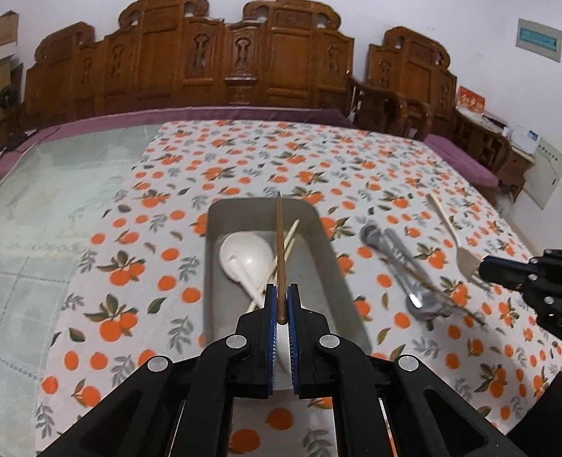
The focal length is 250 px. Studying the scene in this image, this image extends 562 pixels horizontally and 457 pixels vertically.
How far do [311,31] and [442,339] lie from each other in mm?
1434

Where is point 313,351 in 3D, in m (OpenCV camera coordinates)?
(0.011, 0.041, 0.077)

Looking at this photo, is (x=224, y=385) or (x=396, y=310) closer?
(x=224, y=385)

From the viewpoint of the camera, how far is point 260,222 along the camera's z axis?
313mm

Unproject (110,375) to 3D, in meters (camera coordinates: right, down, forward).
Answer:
(-0.154, 0.133, 0.162)

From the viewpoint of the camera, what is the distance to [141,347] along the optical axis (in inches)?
7.56

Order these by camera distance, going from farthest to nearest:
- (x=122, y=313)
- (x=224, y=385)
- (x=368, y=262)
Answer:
(x=368, y=262) > (x=122, y=313) > (x=224, y=385)

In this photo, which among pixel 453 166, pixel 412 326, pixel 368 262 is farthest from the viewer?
pixel 453 166

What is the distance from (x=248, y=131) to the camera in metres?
0.604

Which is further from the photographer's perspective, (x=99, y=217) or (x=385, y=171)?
(x=385, y=171)

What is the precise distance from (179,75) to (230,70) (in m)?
0.269

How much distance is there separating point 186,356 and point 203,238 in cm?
15.3

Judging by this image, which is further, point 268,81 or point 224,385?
point 268,81

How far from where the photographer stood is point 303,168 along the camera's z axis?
477 millimetres

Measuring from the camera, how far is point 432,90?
1246mm

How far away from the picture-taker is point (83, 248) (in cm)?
26.9

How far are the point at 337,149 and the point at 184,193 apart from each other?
14.62 inches

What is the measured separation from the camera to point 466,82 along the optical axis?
3.983 ft

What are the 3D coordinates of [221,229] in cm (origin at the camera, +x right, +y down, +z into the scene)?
(-7.0, 0.1, 29.3)

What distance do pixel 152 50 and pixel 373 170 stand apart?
50.48 inches

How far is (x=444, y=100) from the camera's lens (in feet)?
4.189

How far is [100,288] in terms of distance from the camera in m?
0.228

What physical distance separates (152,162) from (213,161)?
0.127 meters
